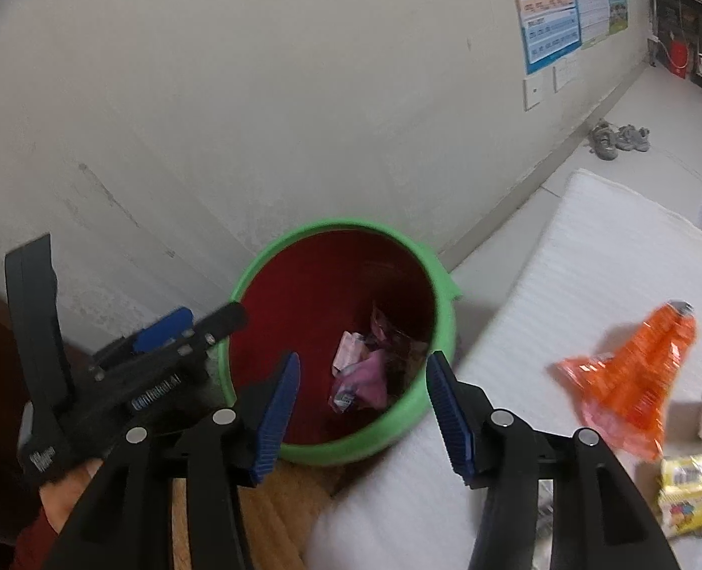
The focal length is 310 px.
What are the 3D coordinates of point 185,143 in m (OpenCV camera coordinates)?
(-0.201, -0.170, 0.304)

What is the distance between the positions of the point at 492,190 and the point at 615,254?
21.36 inches

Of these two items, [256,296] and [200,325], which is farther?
[256,296]

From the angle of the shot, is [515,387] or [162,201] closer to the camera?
[515,387]

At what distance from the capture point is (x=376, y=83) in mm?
384

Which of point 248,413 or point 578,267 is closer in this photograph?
point 248,413

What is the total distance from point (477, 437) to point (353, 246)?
297 millimetres

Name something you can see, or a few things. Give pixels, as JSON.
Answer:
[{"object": "orange wrapper", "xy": [632, 371]}]

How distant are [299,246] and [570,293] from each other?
0.952 feet

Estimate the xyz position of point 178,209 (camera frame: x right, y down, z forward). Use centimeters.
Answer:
(-22.7, -9.8, 35.0)

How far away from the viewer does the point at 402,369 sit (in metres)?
0.43

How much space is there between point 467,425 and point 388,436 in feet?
0.49

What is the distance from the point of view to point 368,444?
20.2 cm

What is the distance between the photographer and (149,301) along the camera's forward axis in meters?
0.40

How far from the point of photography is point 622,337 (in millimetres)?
183

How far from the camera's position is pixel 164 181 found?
0.32m

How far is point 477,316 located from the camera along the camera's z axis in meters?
0.71

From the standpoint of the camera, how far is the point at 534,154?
0.71m
